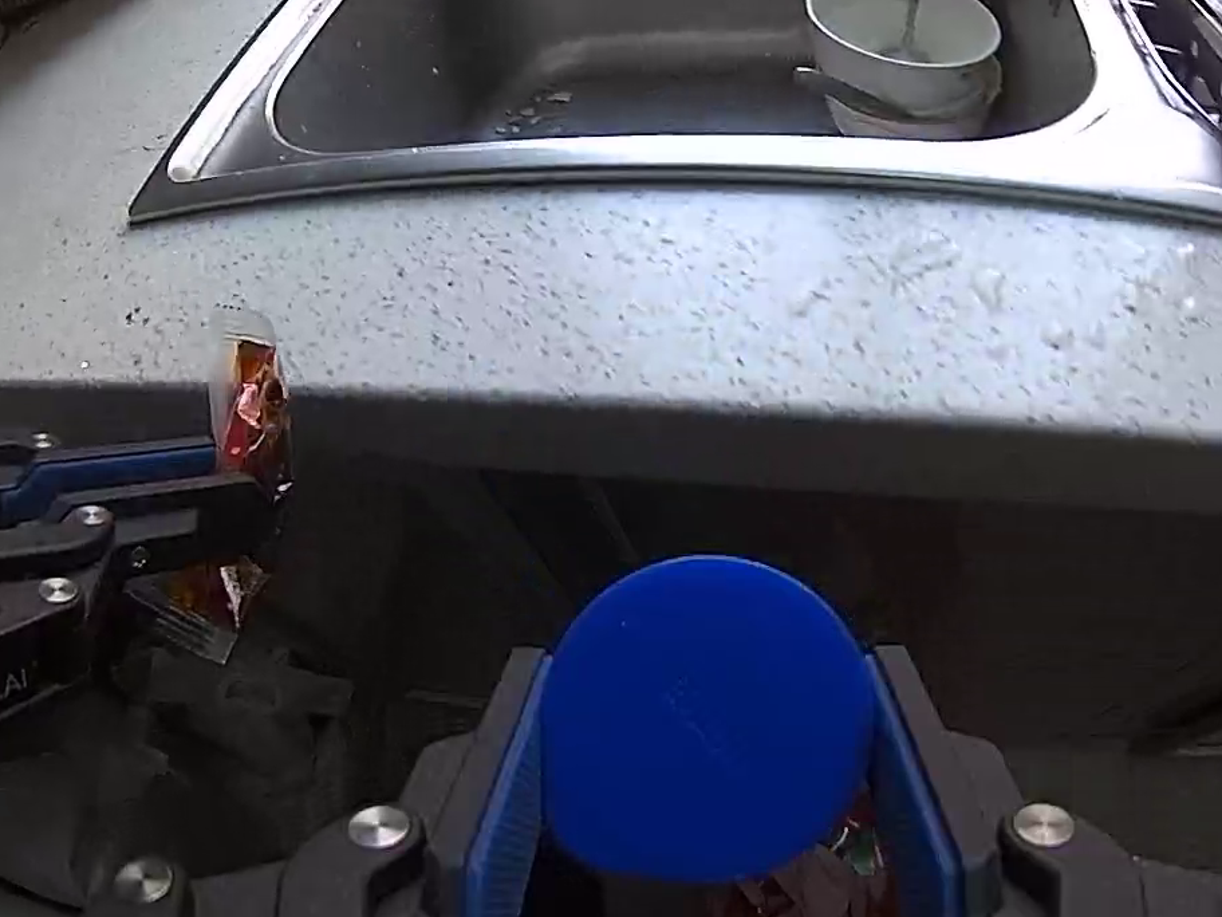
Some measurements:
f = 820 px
> Is it the white bowl at pixel (856, 8) or the blue cap at pixel (708, 704) that's closer to the camera? Reply in plain English.
Closer: the blue cap
> How far should the jaws open to grab the blue cap at pixel (708, 704)? Reply in plain English.
About 43 mm.
